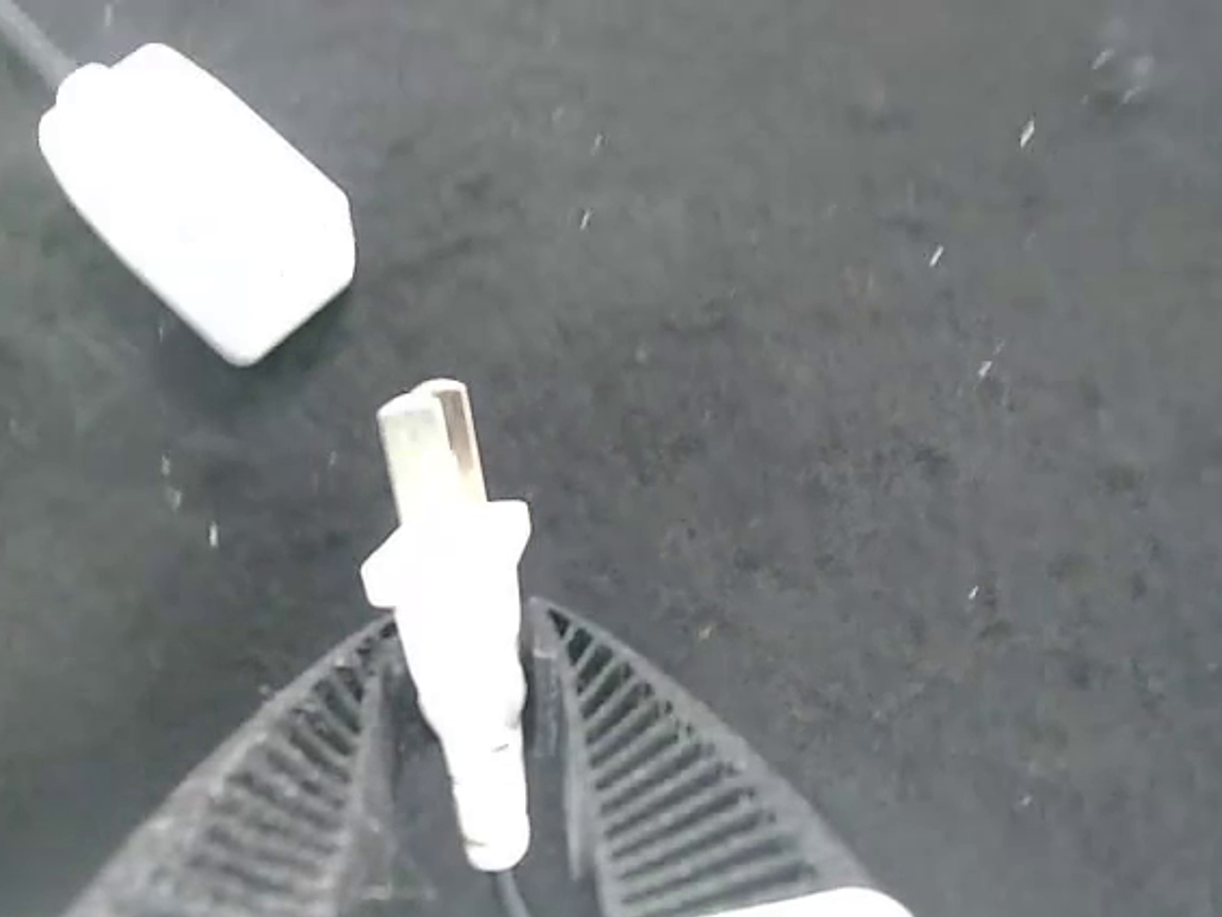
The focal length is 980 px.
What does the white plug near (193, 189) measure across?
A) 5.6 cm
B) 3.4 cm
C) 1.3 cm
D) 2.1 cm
B)
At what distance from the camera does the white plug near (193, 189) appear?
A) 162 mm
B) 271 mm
A)
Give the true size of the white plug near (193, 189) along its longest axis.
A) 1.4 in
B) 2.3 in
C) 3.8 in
B)
